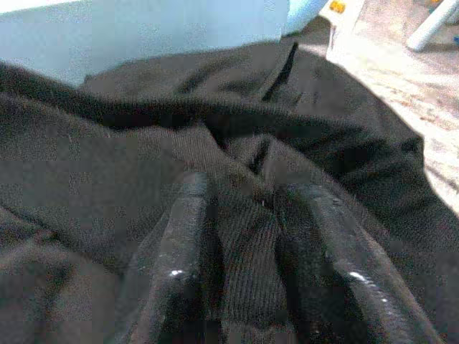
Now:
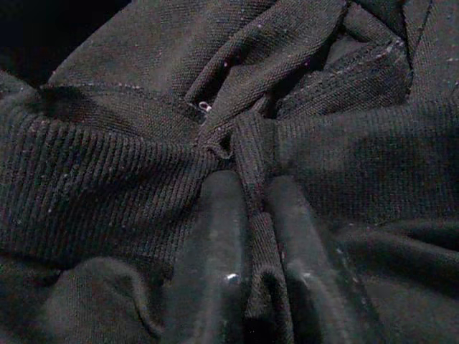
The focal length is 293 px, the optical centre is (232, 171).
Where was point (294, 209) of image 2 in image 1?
moved
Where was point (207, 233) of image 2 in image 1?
on the gripper
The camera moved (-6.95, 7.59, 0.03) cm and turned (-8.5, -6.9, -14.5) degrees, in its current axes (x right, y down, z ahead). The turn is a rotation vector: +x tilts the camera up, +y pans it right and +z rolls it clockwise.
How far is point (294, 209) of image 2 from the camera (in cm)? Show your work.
Same point in image 1: it moved, so can't triangulate
Depth: about 6.9 cm
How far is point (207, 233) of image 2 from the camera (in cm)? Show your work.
Same point in image 1: it moves with the camera, so can't triangulate
Depth: about 6.2 cm
